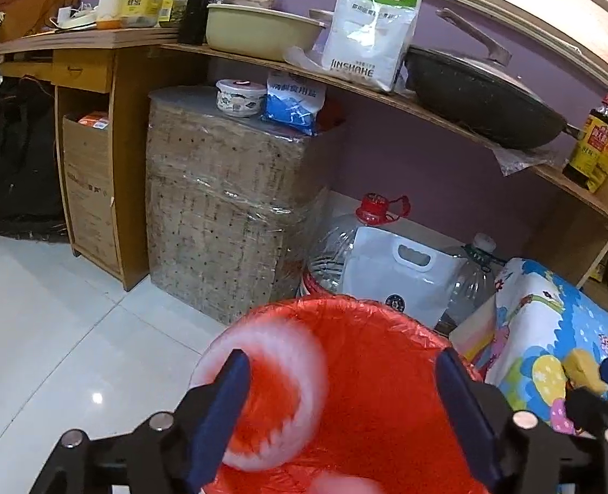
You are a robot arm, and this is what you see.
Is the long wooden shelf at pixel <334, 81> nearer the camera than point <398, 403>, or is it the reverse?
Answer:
point <398, 403>
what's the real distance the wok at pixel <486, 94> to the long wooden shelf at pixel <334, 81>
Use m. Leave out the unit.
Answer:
0.248
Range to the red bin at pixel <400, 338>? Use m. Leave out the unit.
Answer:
0.332
